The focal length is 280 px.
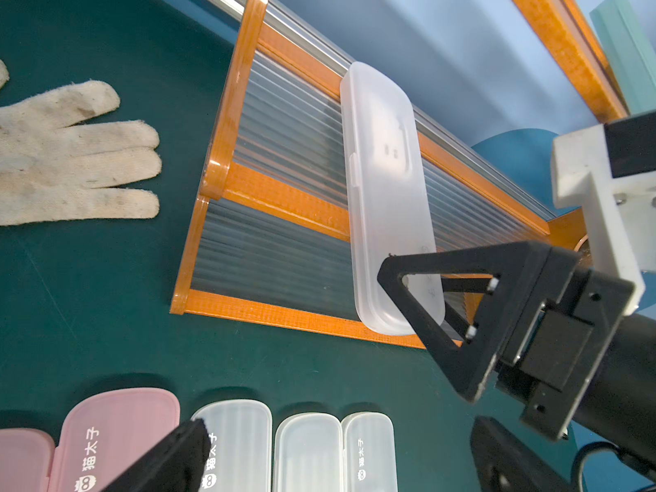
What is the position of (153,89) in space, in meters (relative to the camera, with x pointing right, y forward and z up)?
(-0.188, 0.322, 0.157)

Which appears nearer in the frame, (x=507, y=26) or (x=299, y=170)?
(x=299, y=170)

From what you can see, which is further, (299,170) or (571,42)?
(299,170)

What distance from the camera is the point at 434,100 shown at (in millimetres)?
467

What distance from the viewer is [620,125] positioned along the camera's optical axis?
0.388 ft

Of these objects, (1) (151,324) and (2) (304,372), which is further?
(2) (304,372)

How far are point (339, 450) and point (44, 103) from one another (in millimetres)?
412

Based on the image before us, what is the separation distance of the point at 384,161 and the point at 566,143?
104 mm

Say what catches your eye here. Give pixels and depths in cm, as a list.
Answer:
- shelf (284, 200): 17.7 cm

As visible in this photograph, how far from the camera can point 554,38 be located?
4.78 inches

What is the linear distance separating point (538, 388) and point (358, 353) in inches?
10.89

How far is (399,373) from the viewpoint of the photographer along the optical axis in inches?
14.66

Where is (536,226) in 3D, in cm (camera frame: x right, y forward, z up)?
(30.6, 39.2, 2.6)

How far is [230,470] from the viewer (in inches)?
9.05

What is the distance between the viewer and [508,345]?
9.6 centimetres

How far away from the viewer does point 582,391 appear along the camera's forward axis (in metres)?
0.084

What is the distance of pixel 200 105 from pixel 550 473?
1.329 ft

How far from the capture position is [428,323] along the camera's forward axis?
12.0 centimetres
